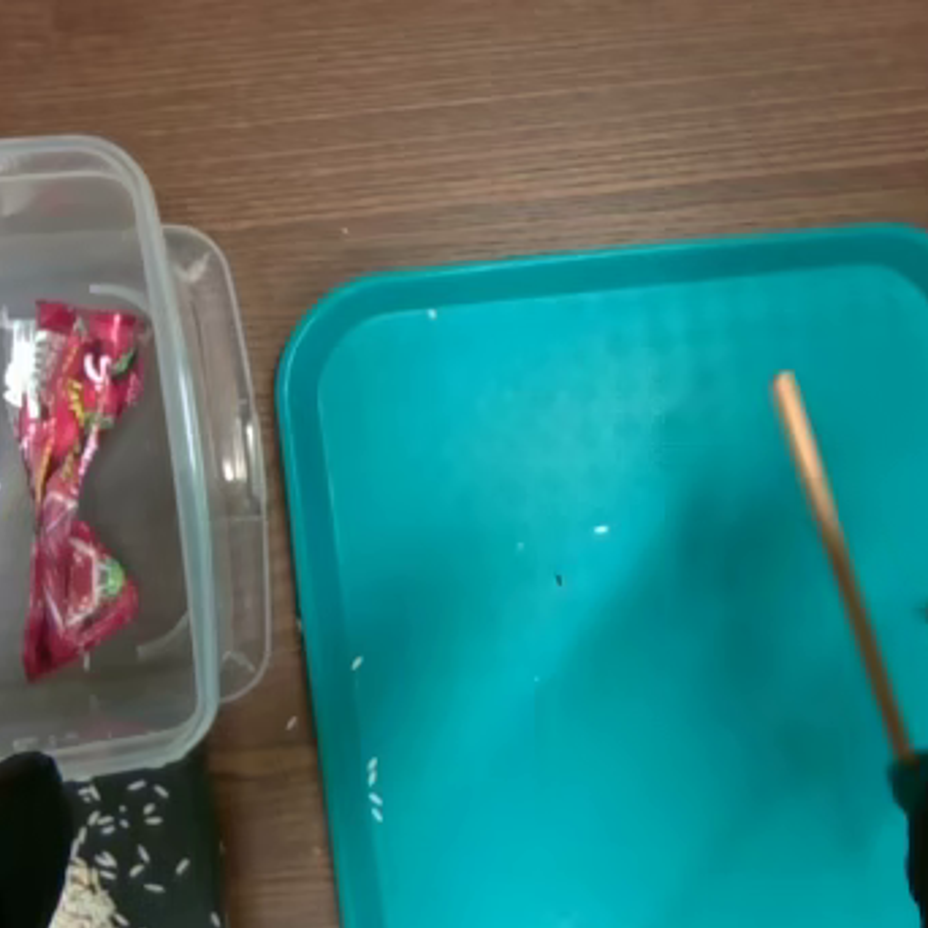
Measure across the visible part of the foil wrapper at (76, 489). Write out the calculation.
Actual size ~ 12.8 cm
Edge pixels: (73, 661), (81, 311)
Size in the image = sqrt((81 - 73)**2 + (661 - 311)**2) = 350 px
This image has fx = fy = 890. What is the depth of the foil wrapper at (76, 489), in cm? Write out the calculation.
Distance = focal length * actual size / size in the image = 890 * 12.8 / 350 = 32.5 cm
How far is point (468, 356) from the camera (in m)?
0.36
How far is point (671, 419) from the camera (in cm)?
37.4
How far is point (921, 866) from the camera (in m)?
0.10
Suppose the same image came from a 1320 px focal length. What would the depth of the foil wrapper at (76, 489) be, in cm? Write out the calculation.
Distance = focal length * actual size / size in the image = 1320 * 12.8 / 350 = 48.3 cm
